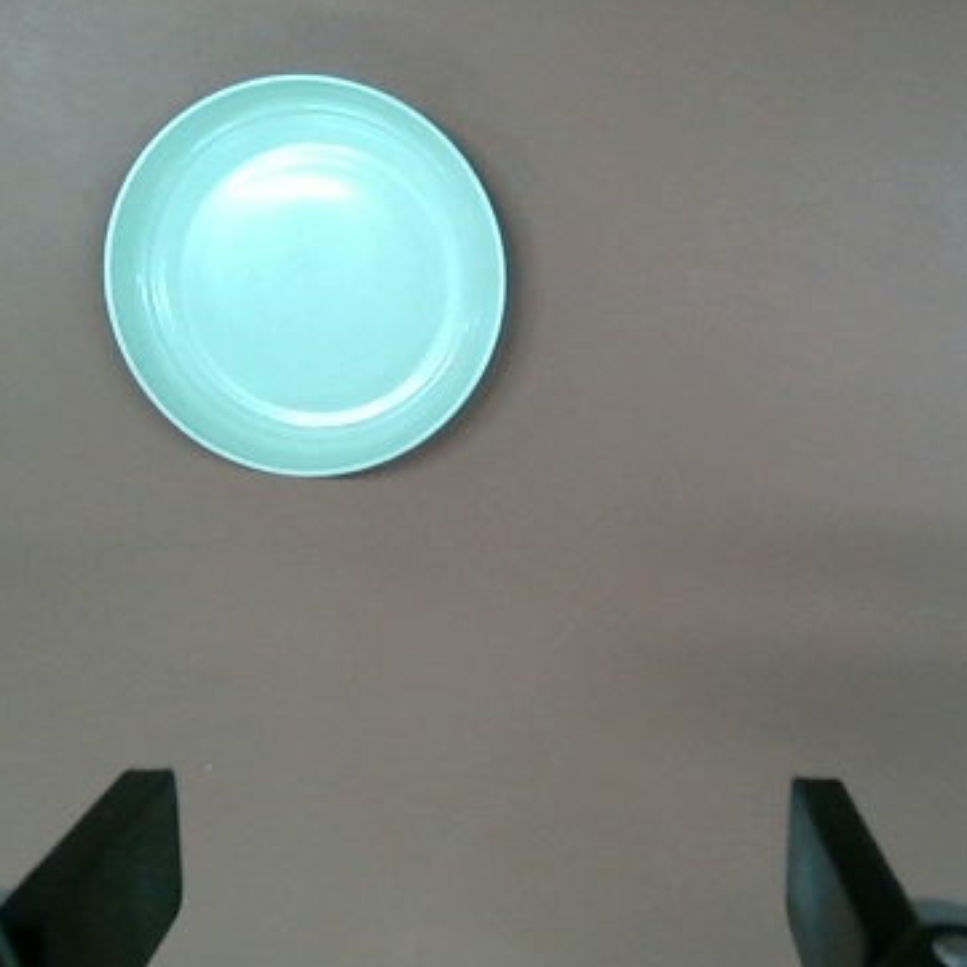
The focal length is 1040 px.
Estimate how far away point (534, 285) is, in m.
0.55
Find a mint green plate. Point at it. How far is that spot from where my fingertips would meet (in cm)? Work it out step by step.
Where the fingertips would meet: pixel (493, 799), depth ≈ 16.4 cm
Mint green plate: pixel (301, 258), depth ≈ 53.4 cm
Ahead = object depth - fingertip depth = 53.4 - 16.4 = 37.0 cm
Right of the fingertips ≈ -12.3 cm
Down from the fingertips ≈ -14.4 cm
Straight-line distance = √(ahead² + right² + down²) = √(37.0² + (-12.3)² + (-14.4)²) = 41.6 cm
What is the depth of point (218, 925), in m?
0.59
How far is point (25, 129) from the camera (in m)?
0.53
